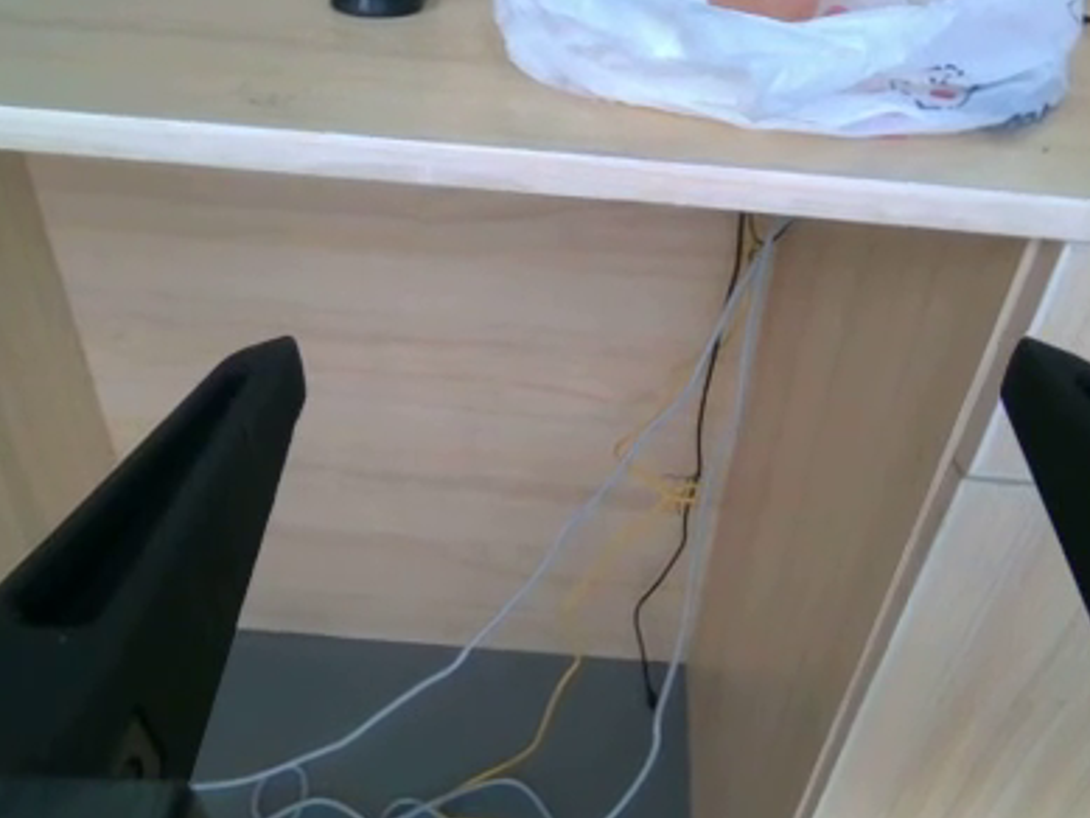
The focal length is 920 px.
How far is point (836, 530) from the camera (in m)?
0.630
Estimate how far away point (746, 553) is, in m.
0.899
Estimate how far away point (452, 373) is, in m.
1.013
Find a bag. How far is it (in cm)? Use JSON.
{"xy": [940, 40], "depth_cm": 38.7}
